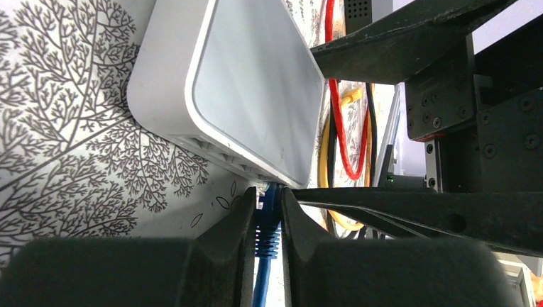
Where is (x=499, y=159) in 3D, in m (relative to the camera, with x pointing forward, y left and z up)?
(0.126, -0.096, -0.002)

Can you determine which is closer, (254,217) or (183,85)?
(183,85)

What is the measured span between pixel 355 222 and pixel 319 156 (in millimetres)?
83

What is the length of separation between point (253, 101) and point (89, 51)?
50 millimetres

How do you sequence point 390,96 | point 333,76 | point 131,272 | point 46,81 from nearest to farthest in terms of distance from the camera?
point 131,272 < point 46,81 < point 333,76 < point 390,96

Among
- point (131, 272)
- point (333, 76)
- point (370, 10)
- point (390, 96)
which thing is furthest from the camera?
point (390, 96)

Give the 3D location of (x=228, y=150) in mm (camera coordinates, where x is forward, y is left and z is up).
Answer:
(99, 14, 1)

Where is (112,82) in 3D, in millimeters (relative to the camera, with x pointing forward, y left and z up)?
(85, 45, 20)

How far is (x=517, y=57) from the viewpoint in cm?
13.8

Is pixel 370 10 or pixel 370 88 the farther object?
pixel 370 88

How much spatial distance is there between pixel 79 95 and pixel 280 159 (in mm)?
76

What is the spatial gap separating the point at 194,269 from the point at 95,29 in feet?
0.238

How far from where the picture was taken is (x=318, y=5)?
0.740 feet

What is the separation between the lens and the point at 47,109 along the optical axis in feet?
0.234

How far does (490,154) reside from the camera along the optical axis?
0.425 ft

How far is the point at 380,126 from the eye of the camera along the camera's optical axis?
0.499m

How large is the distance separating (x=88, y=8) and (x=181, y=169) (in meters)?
0.056

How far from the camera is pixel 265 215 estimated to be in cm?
13.7

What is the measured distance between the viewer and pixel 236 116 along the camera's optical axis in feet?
0.320

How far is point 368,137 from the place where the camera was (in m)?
0.384

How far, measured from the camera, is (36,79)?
0.069 metres

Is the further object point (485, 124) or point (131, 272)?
point (485, 124)

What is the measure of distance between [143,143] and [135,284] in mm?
72
